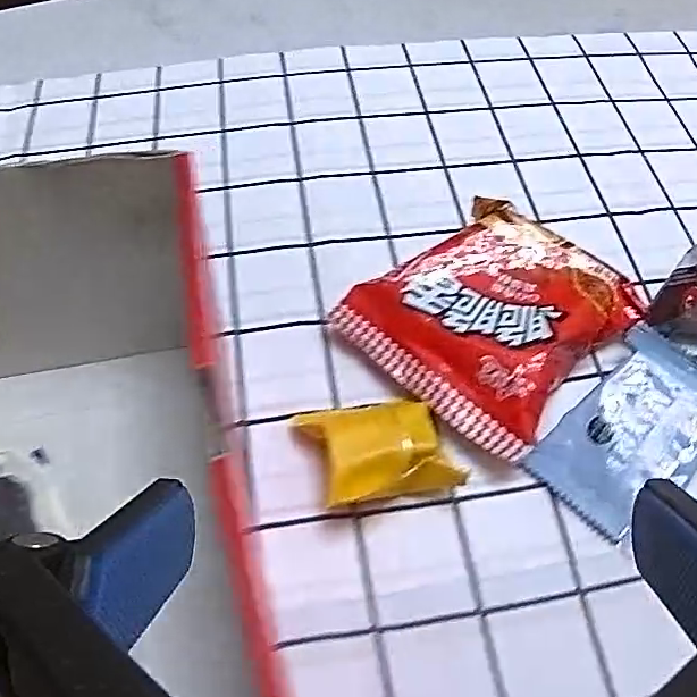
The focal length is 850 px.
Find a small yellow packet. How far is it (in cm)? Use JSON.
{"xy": [376, 447], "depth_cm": 31.0}
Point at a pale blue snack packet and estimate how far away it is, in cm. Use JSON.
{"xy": [660, 412], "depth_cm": 33.1}
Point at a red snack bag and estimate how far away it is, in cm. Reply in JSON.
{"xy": [483, 319], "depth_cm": 34.8}
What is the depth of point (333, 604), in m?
0.293
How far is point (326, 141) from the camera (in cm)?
45.9
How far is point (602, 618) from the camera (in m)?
0.293
